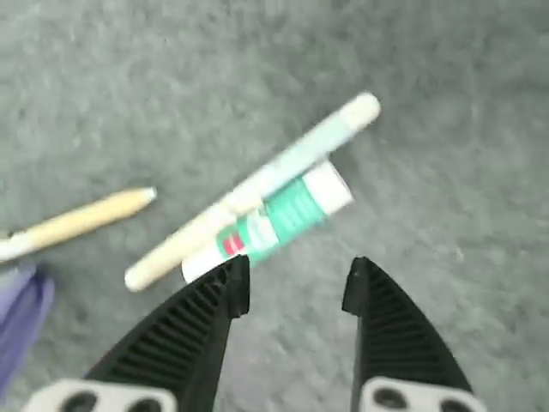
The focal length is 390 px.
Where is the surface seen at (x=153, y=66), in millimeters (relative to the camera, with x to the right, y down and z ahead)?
(-59, -63, 176)

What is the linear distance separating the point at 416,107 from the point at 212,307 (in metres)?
0.12

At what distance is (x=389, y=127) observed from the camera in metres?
0.17

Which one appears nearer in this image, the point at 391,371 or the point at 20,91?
the point at 391,371

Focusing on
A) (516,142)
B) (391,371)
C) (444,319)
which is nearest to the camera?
(391,371)

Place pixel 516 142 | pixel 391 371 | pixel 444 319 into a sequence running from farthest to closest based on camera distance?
pixel 444 319 → pixel 516 142 → pixel 391 371

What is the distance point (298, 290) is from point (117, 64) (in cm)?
13.5

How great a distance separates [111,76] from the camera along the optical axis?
180mm

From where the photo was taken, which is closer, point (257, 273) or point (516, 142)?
point (516, 142)

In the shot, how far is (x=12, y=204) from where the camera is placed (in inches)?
7.89

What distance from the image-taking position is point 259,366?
201mm

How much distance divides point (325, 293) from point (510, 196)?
92mm

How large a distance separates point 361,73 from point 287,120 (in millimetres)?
37

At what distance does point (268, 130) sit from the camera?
174mm

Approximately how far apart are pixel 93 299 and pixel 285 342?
0.341ft

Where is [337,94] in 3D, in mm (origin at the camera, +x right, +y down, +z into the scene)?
(23, -48, 167)

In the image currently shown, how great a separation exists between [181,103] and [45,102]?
0.225 ft

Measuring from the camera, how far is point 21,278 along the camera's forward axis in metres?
0.19

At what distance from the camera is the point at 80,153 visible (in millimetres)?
189

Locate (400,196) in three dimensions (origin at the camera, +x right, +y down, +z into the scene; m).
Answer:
(0.052, -0.004, 0.172)

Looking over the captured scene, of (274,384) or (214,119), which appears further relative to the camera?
(274,384)

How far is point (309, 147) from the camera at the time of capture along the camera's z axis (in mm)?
164

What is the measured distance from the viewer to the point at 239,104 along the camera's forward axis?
173 millimetres
